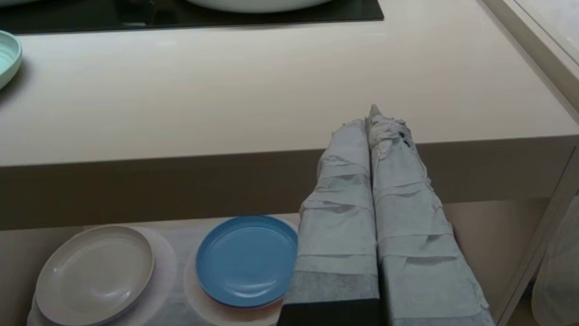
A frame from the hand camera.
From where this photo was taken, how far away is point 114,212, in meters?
0.459 meters
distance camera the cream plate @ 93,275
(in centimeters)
80.6 centimeters
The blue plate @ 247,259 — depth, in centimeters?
80.3 centimeters
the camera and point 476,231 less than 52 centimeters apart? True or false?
False
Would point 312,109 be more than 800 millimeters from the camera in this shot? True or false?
False
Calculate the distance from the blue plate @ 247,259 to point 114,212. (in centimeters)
38.1 centimeters
